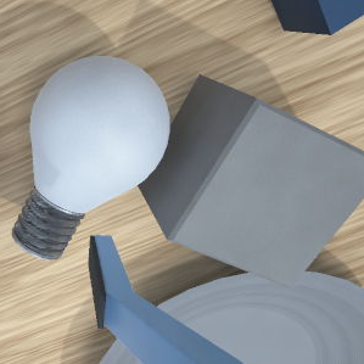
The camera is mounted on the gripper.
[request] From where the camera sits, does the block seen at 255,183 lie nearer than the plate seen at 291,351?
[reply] Yep
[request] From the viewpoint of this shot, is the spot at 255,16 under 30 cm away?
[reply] Yep
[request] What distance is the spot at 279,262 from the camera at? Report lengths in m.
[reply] 0.178 m or so.
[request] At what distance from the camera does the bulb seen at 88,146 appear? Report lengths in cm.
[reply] Depth: 14.1 cm.
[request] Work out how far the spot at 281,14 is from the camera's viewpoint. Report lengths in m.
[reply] It's about 0.197 m away.
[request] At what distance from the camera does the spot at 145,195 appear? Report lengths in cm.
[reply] Estimated at 19.5 cm.
